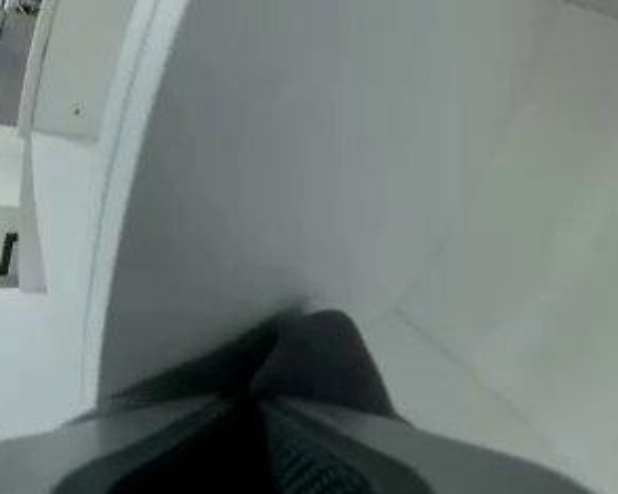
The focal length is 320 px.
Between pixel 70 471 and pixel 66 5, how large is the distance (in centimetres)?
46.4

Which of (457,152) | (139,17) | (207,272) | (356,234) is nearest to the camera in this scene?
(139,17)

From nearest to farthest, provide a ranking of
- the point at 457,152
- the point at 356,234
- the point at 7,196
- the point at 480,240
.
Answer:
1. the point at 356,234
2. the point at 457,152
3. the point at 480,240
4. the point at 7,196

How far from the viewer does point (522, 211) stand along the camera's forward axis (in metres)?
0.216

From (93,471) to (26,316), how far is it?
34.01 inches

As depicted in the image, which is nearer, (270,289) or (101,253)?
(101,253)

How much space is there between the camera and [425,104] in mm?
111

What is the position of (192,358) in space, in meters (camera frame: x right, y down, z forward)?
(-0.039, 0.039, 0.101)

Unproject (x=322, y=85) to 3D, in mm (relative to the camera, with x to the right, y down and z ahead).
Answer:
(4, -38, 71)

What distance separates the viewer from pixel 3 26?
1.298m

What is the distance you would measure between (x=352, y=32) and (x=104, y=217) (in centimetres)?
7.3

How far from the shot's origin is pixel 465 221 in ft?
0.786

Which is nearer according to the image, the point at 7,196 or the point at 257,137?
the point at 257,137

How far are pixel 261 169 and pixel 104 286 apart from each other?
4.7cm

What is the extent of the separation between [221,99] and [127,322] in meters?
0.059

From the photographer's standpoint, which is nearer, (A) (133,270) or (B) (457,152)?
(A) (133,270)

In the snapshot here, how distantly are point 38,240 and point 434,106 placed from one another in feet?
2.862

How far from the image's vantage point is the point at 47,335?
1.940 ft

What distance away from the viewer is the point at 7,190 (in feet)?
3.216

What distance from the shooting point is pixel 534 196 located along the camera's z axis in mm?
209

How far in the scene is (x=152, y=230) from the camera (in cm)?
6.2

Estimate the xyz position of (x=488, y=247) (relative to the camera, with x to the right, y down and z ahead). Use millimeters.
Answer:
(137, 1, 232)

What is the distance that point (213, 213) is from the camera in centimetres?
7.1
